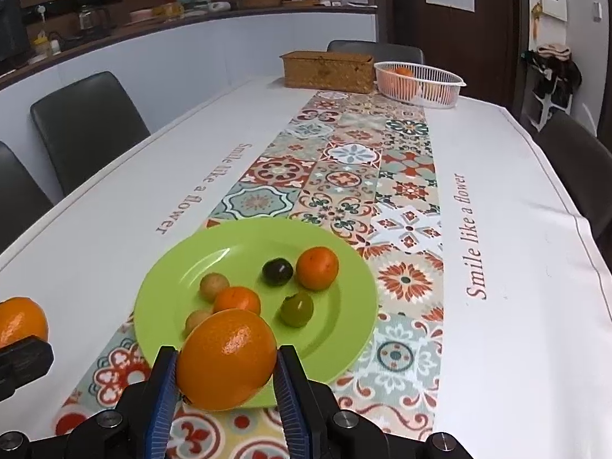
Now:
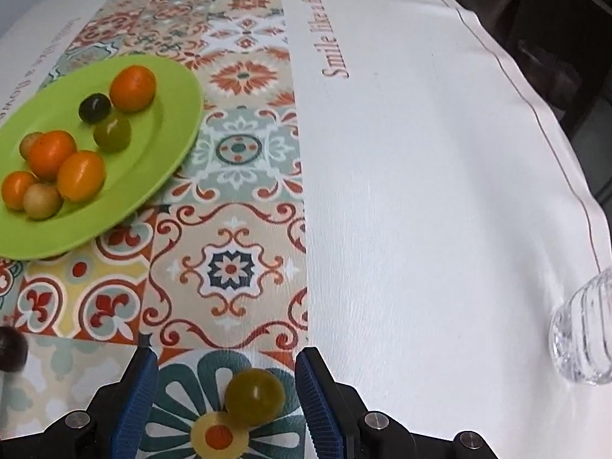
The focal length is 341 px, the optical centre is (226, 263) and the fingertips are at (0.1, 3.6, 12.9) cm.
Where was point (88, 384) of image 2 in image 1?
out of view
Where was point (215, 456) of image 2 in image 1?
out of view
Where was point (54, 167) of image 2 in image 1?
[242, 325]
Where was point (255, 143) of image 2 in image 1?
[408, 354]
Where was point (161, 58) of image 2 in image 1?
[336, 236]
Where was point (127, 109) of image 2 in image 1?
[308, 287]
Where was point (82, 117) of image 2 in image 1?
[264, 275]
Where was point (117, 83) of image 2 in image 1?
[307, 259]
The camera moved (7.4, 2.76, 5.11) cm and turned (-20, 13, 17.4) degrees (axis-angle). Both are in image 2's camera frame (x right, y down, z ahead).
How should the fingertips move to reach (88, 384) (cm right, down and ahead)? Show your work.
Same point in image 1: out of view, so can't triangulate
Depth by eye ≈ 17.6 cm
Right of the camera ≈ -7.9 cm
Down from the camera ≈ 7.0 cm
Offset = (right, down, depth) − fingertips = (-7.9, 7.0, 17.6) − (0.1, 3.6, 12.9) = (-8.0, 3.4, 4.7) cm
Between the fingers? no
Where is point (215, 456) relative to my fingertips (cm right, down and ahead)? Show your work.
Same point in image 1: out of view, so can't triangulate
Depth by eye ≈ 15.1 cm
Right of the camera ≈ -0.6 cm
Down from the camera ≈ 9.7 cm
Offset = (right, down, depth) − fingertips = (-0.6, 9.7, 15.1) − (0.1, 3.6, 12.9) = (-0.7, 6.1, 2.2) cm
Between the fingers? no
